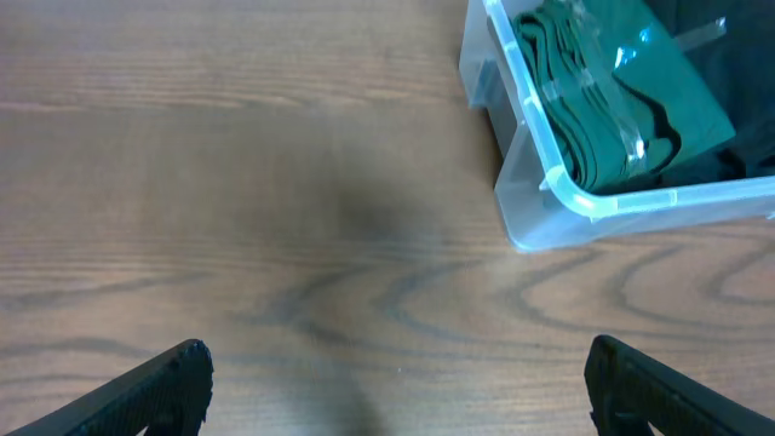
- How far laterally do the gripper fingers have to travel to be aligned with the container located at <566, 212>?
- My estimate is 4.6 inches to the right.
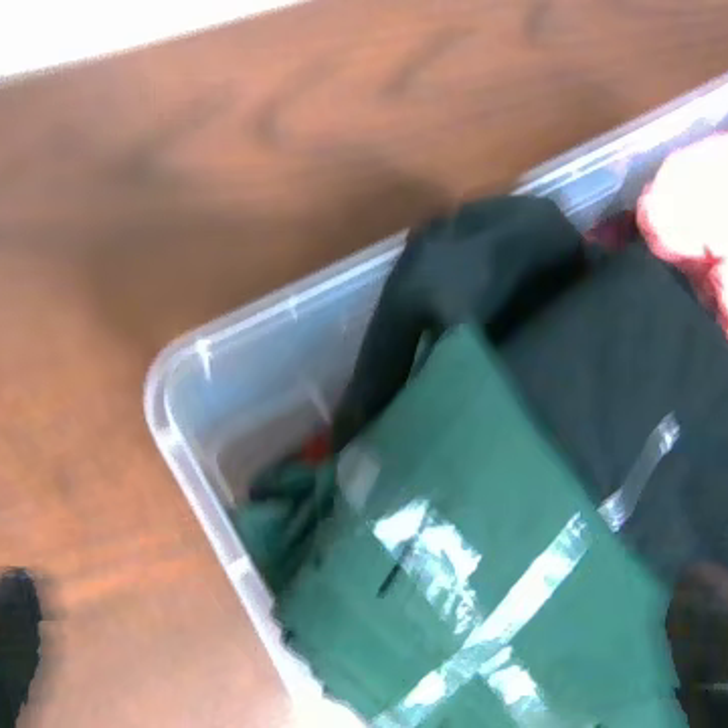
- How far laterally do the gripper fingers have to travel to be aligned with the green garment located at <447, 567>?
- My estimate is 1.7 inches to the right.
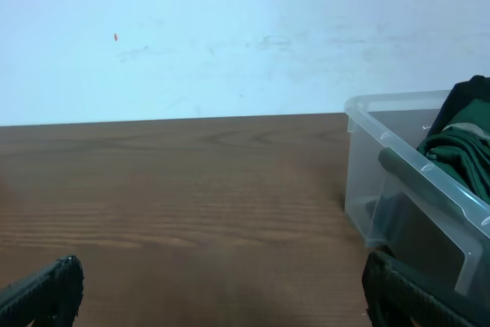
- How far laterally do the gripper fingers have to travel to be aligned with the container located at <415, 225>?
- My estimate is 6.5 inches to the right.
